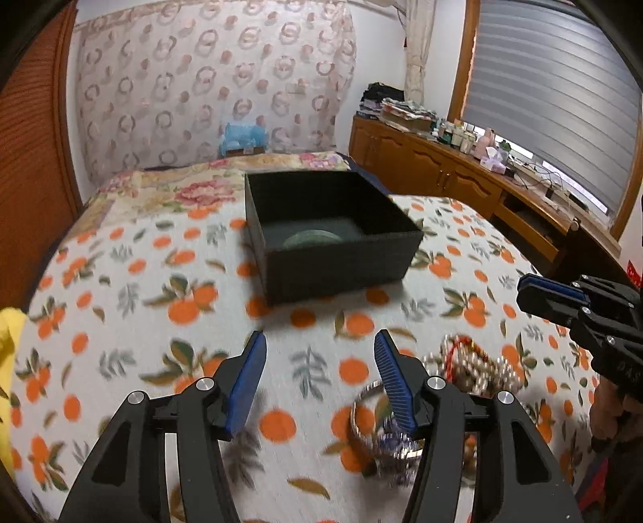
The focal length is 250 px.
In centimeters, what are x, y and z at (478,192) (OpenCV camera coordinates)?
(84.8, -44.3, 109.3)

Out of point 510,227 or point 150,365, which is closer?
point 150,365

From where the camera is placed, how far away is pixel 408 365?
88mm

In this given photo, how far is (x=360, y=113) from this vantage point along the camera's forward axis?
6.155 ft

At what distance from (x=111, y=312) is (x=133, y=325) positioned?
0.032 metres

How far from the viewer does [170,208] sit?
79.8cm

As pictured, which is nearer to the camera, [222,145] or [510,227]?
[510,227]

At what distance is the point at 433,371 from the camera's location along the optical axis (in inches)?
6.18

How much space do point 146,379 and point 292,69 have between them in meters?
2.128

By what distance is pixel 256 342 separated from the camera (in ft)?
0.353

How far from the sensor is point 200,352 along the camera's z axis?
14.6 cm

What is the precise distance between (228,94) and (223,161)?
32.40 inches

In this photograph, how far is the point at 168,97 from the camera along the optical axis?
1.198 metres

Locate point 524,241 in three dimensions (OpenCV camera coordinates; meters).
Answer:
(1.025, -0.164, 0.934)

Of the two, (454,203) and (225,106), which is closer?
(454,203)

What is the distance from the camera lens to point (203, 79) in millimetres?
1241

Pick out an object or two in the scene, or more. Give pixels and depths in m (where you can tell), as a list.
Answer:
- wooden cabinet (462,181): 1.171 m
- black open box (342,262): 0.174 m
- pale green bangle (312,239)
- blurred silver bracelet (386,435)

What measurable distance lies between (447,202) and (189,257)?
0.414m
